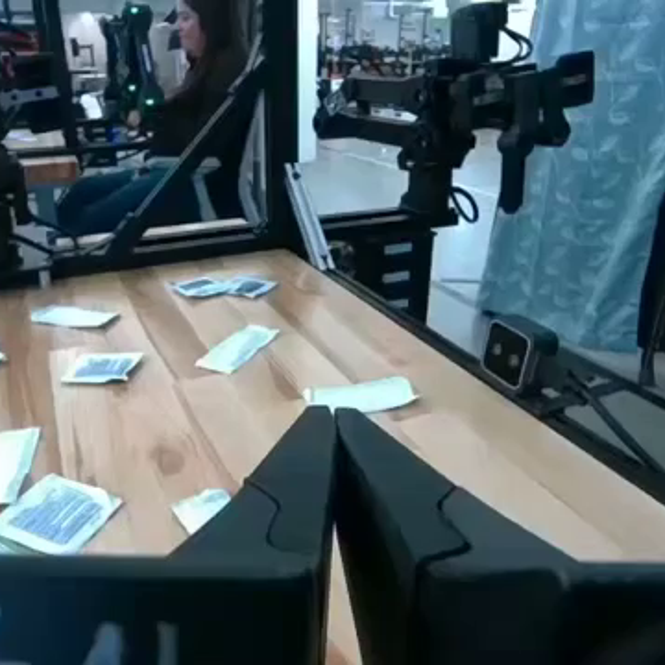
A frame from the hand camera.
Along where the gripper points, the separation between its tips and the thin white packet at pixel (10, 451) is 25.3 centimeters.
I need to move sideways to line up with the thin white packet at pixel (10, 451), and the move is 19.7 centimeters to the left.
